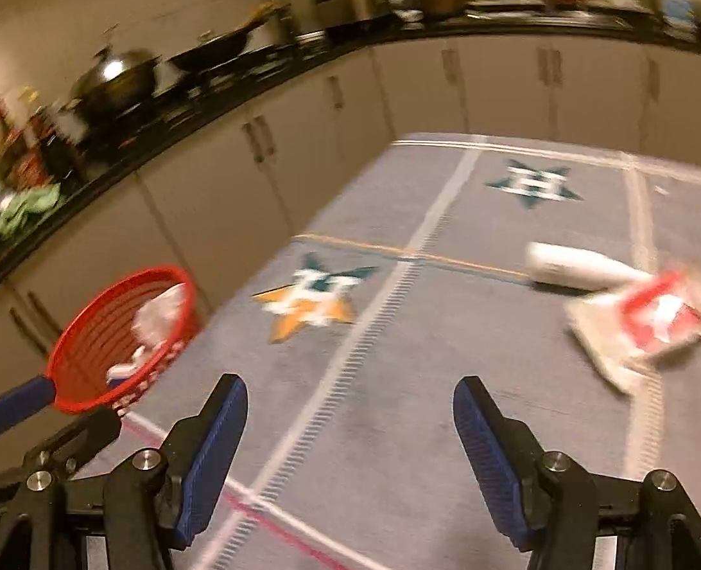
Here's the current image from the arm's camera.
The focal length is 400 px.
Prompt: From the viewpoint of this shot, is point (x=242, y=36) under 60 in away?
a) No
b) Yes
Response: b

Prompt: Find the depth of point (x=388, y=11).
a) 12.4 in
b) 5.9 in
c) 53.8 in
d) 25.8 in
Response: c

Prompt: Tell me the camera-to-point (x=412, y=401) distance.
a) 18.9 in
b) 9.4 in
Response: b

